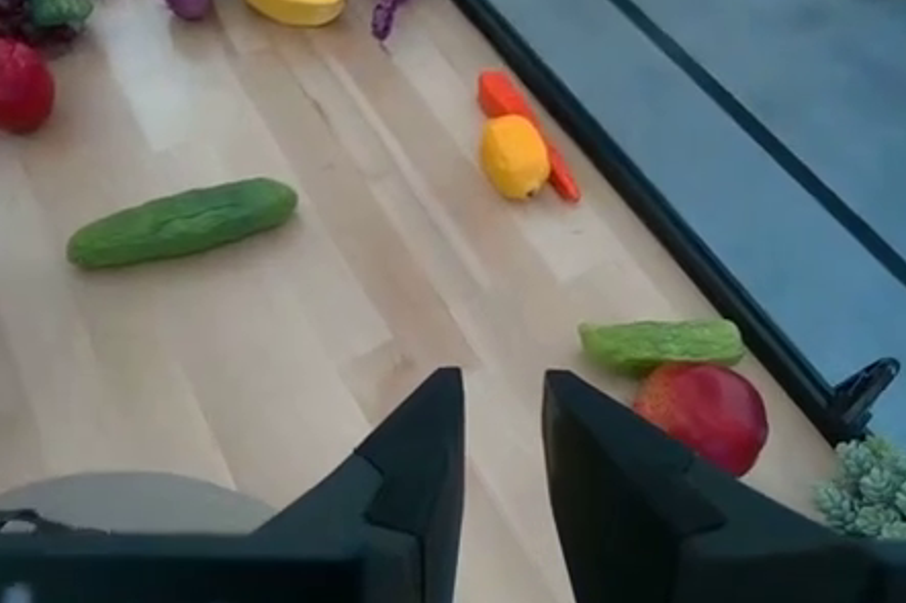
From the camera's view, would pushing the red apple on its left side make it slide toward the cucumber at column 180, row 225?
no
Which of the red apple or the cucumber survives longer if the picture is cropped upward from its bottom?
the cucumber
In a Cartesian frame with y pointing up over the image, would subtracting the y of the red apple from the y of the cucumber give a positive or negative number?
positive
If this photo is mirrored horizontally, which side of the cucumber will the red apple be on, left or right?
left
